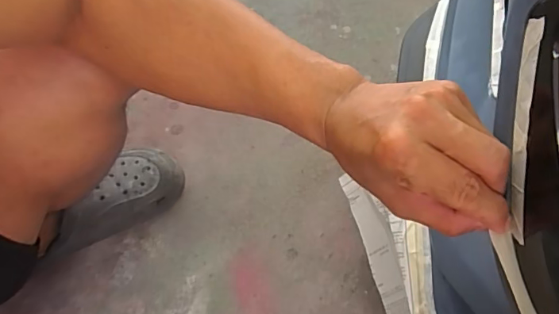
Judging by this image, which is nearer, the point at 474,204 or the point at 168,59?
the point at 474,204

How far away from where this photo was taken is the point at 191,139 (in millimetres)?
784

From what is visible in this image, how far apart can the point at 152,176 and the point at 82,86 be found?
1.072 feet

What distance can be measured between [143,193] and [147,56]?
0.39 metres

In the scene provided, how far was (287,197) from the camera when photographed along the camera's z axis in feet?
2.38

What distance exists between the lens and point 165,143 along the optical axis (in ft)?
2.57

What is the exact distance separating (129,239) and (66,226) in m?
0.09

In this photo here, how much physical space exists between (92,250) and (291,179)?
0.989 feet

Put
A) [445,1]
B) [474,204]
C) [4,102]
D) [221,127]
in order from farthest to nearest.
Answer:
1. [221,127]
2. [445,1]
3. [4,102]
4. [474,204]

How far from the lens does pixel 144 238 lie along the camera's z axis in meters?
0.71

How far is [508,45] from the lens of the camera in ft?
0.83

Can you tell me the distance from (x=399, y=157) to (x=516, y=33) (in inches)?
3.96

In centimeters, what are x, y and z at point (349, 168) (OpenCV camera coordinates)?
(4.6, 0.7, 29.6)

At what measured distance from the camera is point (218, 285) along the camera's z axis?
0.67 metres

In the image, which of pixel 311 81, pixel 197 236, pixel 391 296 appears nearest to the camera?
pixel 311 81

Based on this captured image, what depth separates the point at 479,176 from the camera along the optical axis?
23.7 cm

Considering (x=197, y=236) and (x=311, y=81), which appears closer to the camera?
(x=311, y=81)

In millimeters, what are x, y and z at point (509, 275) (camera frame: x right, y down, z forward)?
(131, 68, 253)

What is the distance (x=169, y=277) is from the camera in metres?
0.68

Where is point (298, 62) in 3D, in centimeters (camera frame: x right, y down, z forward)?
(1.4, -6.3, 30.7)

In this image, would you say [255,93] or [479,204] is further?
[255,93]

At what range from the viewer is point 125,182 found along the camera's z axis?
69.5cm

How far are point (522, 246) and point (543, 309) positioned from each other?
1.41 inches
